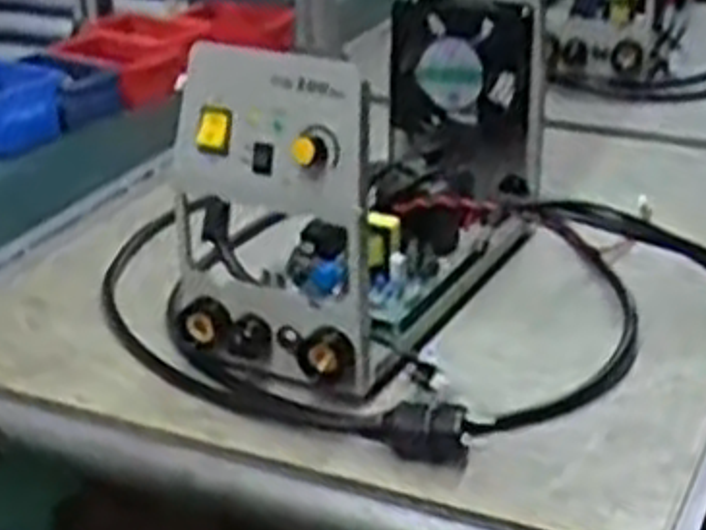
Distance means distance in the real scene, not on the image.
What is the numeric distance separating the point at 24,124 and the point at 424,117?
0.476 m

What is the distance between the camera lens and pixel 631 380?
888 millimetres

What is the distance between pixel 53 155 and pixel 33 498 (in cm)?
37.2

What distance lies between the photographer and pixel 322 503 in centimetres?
82.5

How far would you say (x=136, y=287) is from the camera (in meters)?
1.027

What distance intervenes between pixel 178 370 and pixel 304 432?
5.23 inches

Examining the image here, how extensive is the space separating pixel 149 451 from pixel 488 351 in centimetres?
26.3

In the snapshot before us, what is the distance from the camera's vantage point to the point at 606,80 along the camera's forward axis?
58.24 inches

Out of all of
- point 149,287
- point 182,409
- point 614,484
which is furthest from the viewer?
point 149,287

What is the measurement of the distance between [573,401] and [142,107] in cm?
77.6

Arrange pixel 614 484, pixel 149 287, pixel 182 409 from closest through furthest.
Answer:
pixel 614 484 → pixel 182 409 → pixel 149 287

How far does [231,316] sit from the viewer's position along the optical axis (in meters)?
0.910

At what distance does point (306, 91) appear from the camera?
808 mm

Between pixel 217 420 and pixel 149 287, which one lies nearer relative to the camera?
pixel 217 420

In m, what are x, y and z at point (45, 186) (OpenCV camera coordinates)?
(-0.339, -0.086, 1.394)

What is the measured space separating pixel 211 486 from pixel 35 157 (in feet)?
2.073

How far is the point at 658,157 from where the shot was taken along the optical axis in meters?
1.382

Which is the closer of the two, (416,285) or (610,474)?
(610,474)

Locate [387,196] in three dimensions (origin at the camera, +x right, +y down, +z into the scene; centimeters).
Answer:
(2.8, -5.6, 103.0)

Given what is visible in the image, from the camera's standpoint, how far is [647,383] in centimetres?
90.7

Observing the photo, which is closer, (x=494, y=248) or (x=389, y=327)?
(x=389, y=327)

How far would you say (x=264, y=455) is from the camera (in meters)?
0.849

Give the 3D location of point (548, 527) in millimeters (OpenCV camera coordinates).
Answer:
(120, 161, 769)
